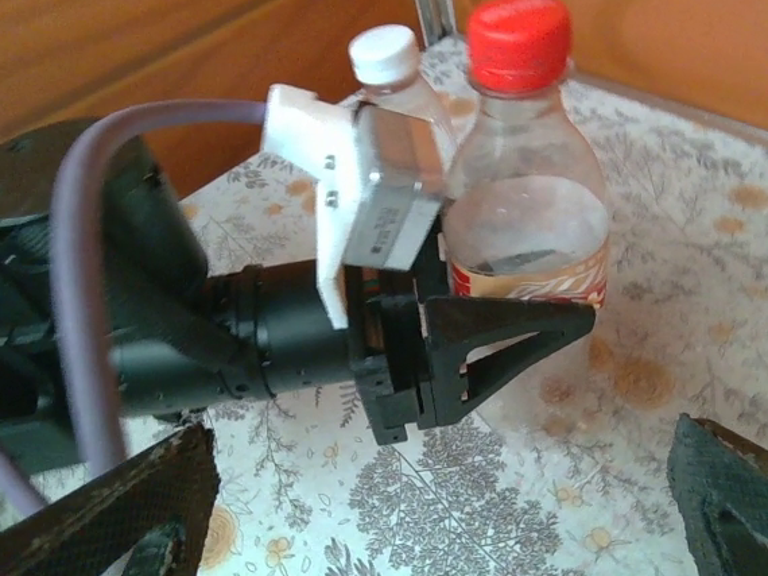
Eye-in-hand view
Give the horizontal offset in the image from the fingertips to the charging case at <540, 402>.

I can't see the charging case here.

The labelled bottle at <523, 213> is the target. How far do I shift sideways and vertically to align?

right: 0.030 m, then up: 0.006 m

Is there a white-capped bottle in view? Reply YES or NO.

YES

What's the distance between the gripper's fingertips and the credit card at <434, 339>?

I don't see the credit card anywhere in the frame.

